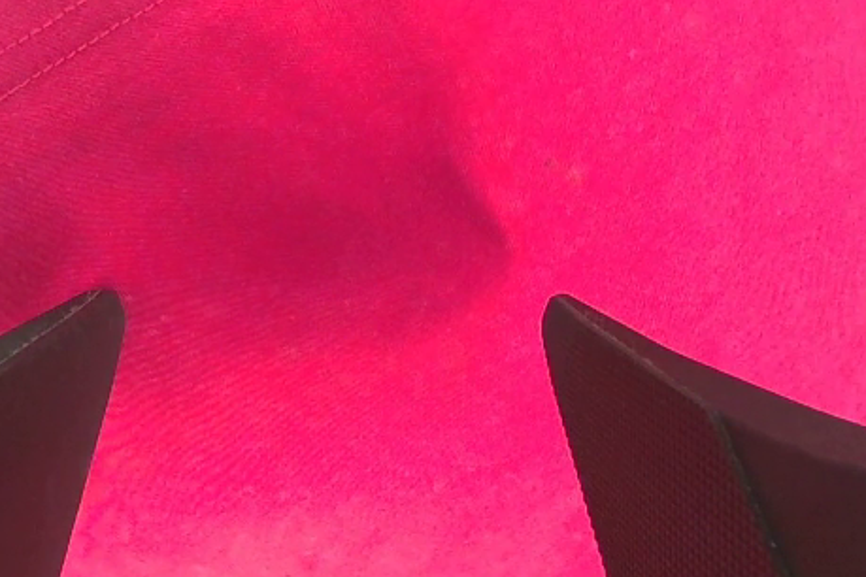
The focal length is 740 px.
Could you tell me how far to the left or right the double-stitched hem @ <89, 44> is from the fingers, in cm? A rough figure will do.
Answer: It's 4cm left.
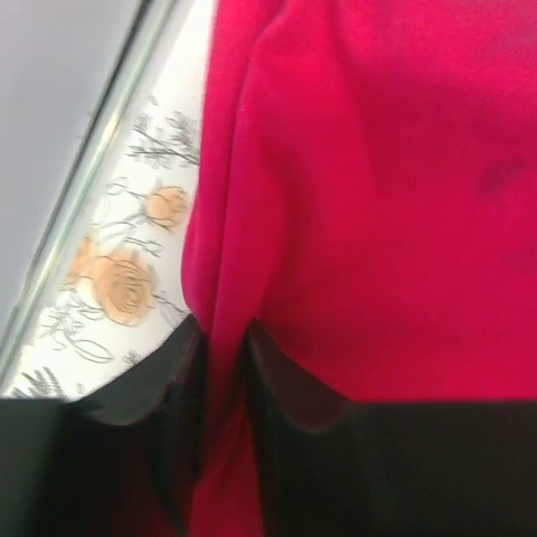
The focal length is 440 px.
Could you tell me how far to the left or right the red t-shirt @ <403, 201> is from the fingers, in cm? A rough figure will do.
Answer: It's 6cm right.
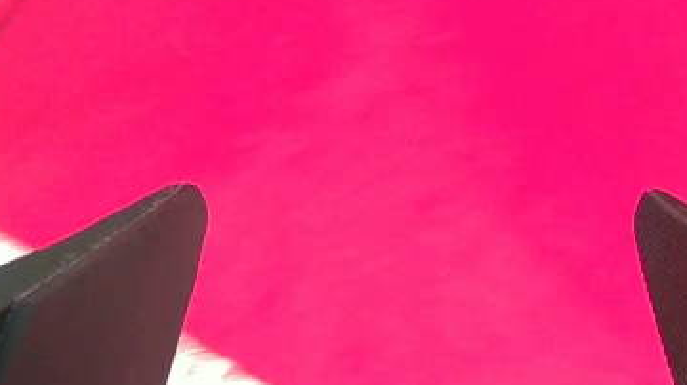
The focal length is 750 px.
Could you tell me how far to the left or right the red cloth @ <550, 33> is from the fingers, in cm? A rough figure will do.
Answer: It's 5cm right.
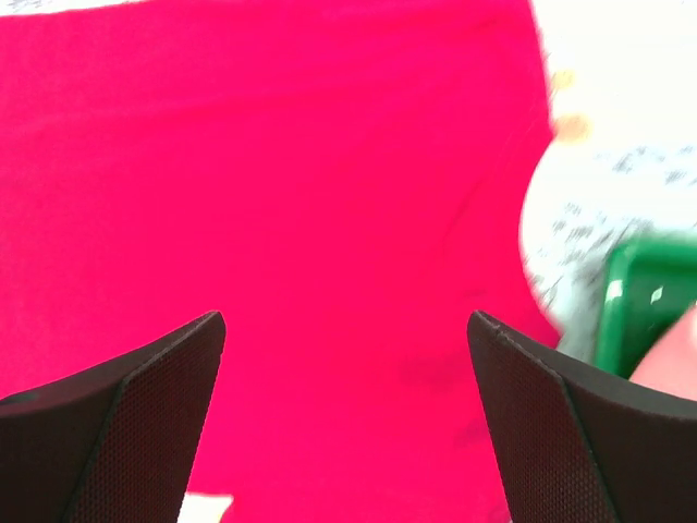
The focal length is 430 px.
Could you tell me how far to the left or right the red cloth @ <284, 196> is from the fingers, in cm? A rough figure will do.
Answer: It's 5cm left.
